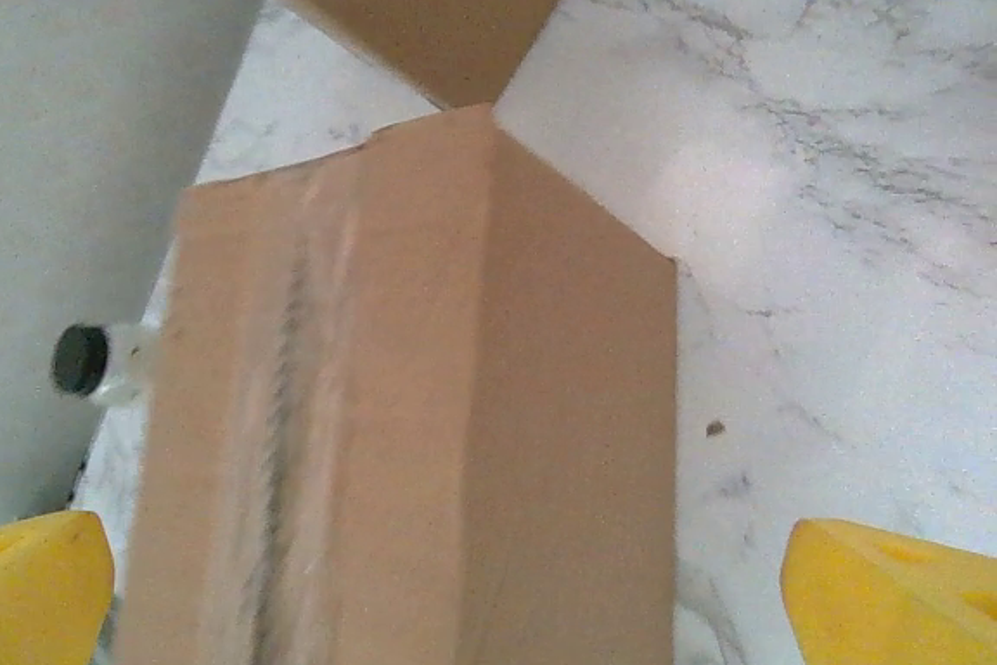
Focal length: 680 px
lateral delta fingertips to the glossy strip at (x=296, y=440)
43 mm left
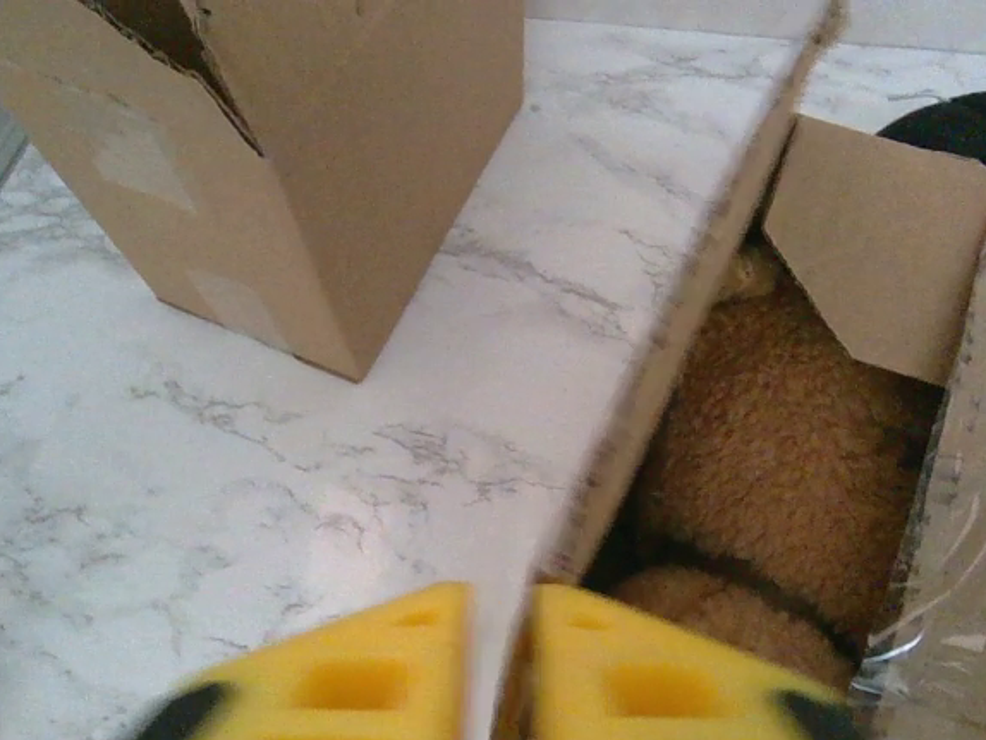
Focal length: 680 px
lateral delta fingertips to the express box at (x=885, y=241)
114 mm right
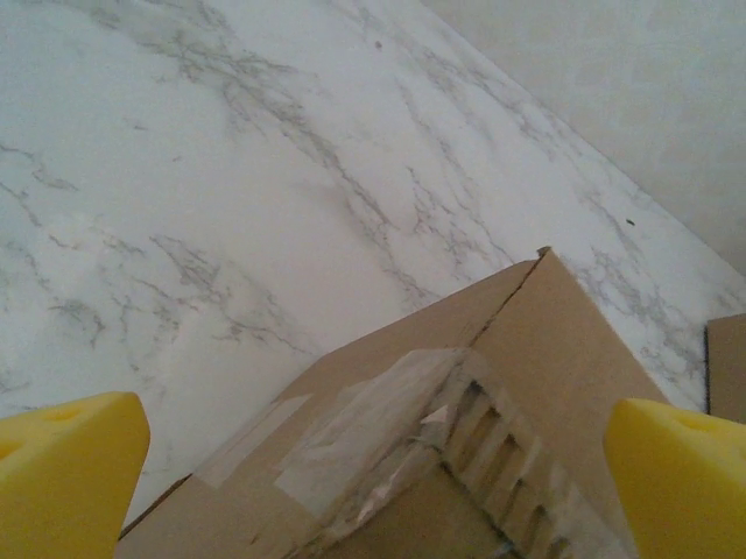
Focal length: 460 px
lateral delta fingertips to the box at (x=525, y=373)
33 mm right
